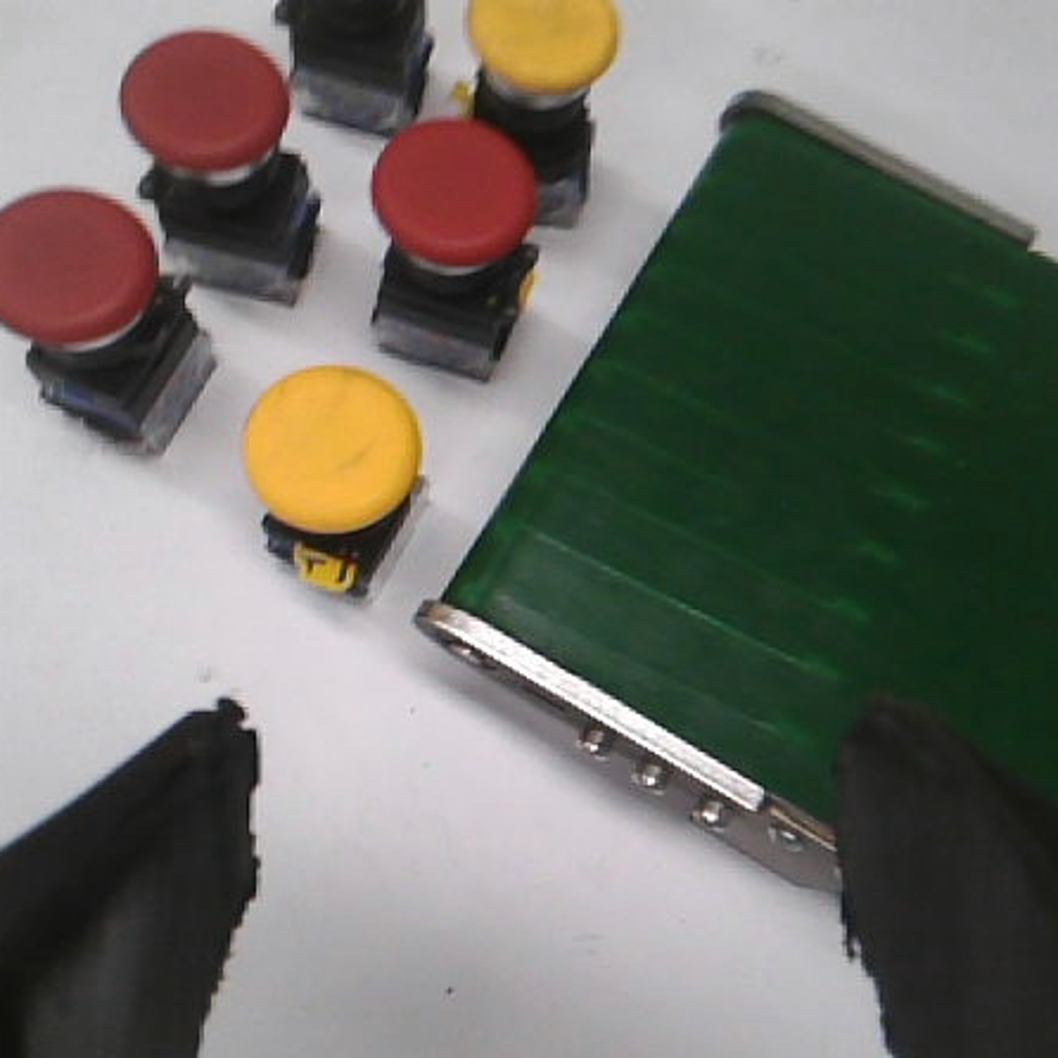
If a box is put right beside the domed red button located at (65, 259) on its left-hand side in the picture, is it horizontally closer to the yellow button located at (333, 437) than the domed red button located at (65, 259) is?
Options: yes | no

no

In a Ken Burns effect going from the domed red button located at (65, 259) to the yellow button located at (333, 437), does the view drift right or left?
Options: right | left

right

